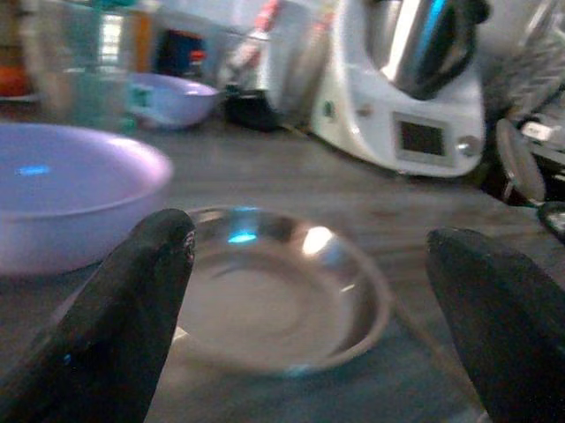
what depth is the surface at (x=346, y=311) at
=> That's 24cm.
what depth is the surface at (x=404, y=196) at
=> That's 48cm.
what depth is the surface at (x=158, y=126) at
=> That's 51cm.
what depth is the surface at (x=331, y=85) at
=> That's 58cm.
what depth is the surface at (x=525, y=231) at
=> That's 47cm.
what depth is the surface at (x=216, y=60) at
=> That's 64cm.
